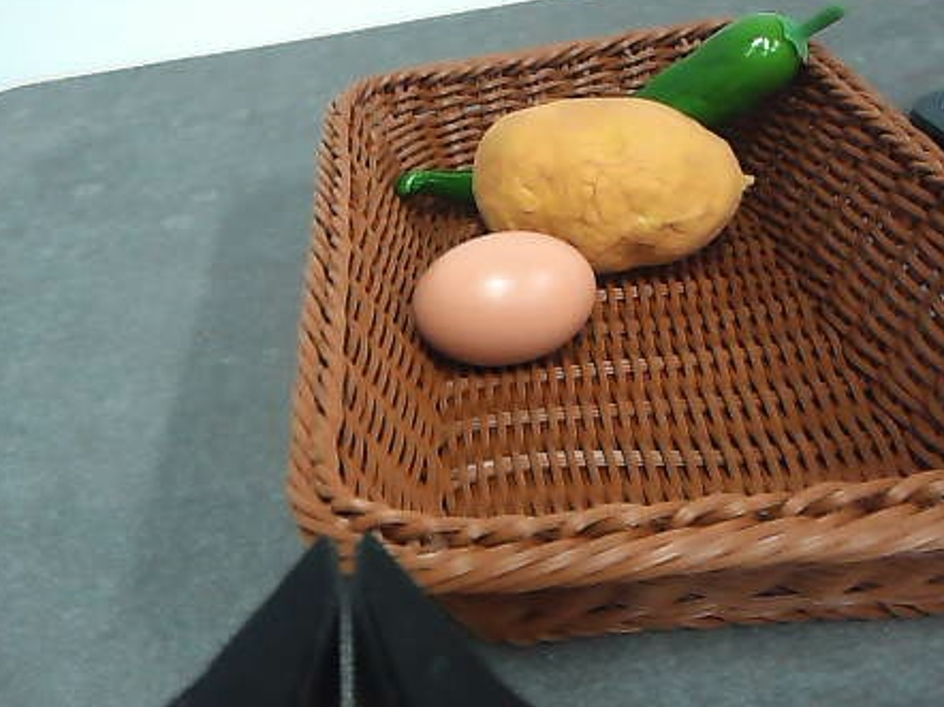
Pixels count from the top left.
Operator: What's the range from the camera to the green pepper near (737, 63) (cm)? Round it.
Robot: Roughly 36cm.
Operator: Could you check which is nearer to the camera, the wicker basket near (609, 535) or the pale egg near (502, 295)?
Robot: The wicker basket is the nearer one.
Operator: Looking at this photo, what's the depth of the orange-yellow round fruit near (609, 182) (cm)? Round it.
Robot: Looks like 32cm.
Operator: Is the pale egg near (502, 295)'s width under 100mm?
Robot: Yes.
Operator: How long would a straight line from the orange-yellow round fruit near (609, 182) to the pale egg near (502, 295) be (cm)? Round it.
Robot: The distance is about 6cm.
